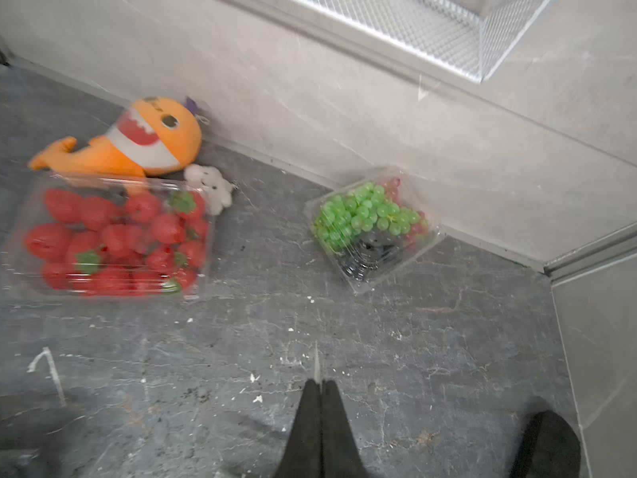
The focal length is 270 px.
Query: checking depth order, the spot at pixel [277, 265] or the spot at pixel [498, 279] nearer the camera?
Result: The spot at pixel [277, 265]
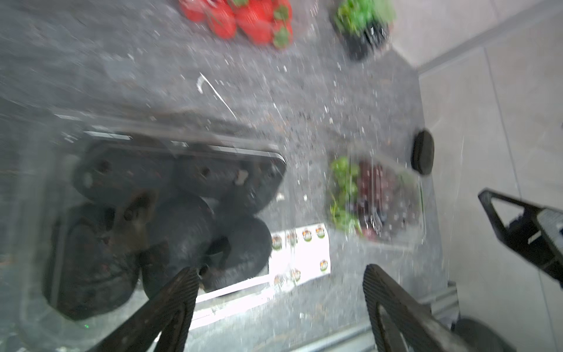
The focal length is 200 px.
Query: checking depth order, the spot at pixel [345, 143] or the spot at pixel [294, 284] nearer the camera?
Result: The spot at pixel [294, 284]
